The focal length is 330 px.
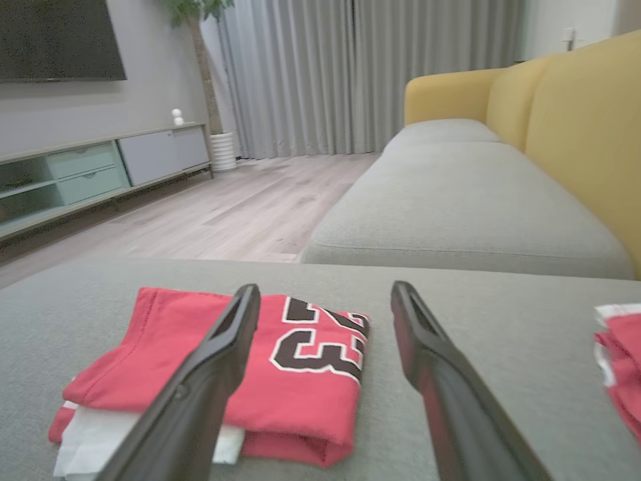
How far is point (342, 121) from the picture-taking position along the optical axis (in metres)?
3.659

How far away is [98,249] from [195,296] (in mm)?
1737

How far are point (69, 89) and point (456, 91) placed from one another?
2.658 meters

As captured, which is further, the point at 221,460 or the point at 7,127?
the point at 7,127

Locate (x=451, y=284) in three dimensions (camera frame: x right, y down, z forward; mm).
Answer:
(147, 50, 365)

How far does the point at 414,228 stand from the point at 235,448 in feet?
1.596

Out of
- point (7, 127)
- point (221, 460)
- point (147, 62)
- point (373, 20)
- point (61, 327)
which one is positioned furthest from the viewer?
point (373, 20)

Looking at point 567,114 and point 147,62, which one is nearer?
point 567,114

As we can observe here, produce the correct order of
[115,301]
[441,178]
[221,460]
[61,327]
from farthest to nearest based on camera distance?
1. [441,178]
2. [115,301]
3. [61,327]
4. [221,460]

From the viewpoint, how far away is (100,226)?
6.790 ft

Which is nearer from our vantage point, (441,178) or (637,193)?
(637,193)

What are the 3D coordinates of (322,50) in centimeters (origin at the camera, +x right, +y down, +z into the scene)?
(2.3, -191.5, 346.5)

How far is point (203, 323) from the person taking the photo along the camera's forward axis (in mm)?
268

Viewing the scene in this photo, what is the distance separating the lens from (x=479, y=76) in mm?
2399

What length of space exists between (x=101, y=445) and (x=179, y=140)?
2867 mm

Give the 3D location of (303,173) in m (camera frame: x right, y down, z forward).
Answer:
(-0.153, -0.595, 2.998)

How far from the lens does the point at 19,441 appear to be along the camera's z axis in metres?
0.219

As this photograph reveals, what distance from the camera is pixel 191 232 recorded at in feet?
5.917

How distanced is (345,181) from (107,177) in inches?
63.38

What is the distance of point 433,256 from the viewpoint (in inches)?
21.40

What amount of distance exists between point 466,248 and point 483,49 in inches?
129.16

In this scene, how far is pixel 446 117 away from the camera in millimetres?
2525

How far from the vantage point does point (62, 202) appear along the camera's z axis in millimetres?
1875
